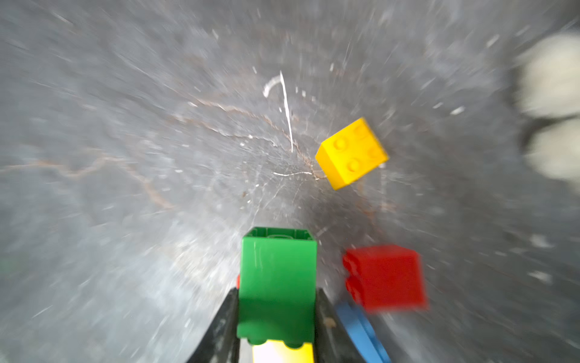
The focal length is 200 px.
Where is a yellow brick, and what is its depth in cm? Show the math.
Position in the image: (351, 153)
Edges: (336, 133), (362, 175)
Apparent size = √((362 - 336)² + (175 - 133)²) = 49 px
Physical size ≈ 3.1 cm
Distance from the camera = focal length × physical size / apparent size = 200 × 3.1 / 49 = 12.7 cm
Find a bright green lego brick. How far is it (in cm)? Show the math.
Position in the image: (278, 251)
Edges: (239, 285), (315, 289)
Apparent size = √((315 - 239)² + (289 - 285)²) = 76 px
Physical size ≈ 3.1 cm
Distance from the camera = focal length × physical size / apparent size = 200 × 3.1 / 76 = 8.2 cm
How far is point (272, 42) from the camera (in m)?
0.19
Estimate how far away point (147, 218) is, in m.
0.18
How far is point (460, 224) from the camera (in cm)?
16.1
